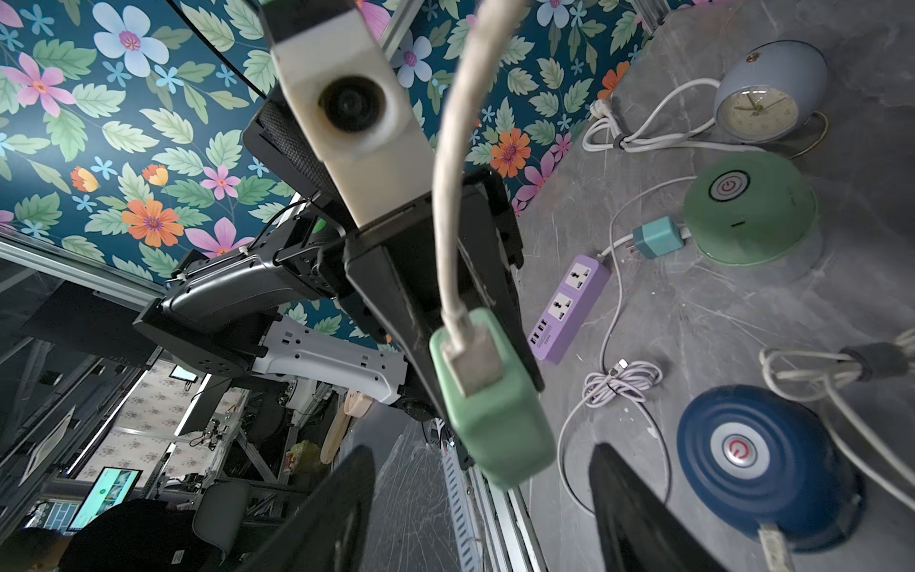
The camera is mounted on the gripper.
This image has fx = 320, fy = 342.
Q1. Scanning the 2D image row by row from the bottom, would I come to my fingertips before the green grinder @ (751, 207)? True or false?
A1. True

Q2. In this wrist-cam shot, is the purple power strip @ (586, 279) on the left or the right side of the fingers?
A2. Right

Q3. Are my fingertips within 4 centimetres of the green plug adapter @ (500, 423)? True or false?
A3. True

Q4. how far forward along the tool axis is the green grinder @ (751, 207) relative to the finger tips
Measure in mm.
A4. 191 millimetres

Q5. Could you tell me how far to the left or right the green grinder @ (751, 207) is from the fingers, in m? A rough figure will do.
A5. 0.22 metres right

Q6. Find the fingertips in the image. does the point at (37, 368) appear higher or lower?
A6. Higher

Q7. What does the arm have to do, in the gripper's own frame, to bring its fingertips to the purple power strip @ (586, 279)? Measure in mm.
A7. 162 millimetres right, 120 millimetres down, 355 millimetres forward

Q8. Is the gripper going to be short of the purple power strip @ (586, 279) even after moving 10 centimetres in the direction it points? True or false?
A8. True

